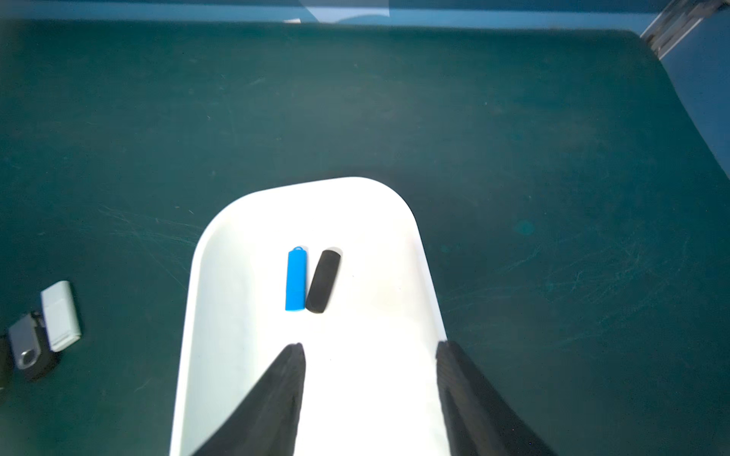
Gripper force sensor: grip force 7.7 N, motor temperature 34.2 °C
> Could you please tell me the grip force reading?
7.7 N
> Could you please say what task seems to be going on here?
The gripper seems to be moving small stick-like items into or out of a white tray.
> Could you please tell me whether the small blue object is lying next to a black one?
Yes, the small blue object is lying beside a black one.
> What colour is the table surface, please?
Dark green
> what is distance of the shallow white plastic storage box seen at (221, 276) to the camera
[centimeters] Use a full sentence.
The distance between the lens and the shallow white plastic storage box seen at (221, 276) is 20.7 centimetres.
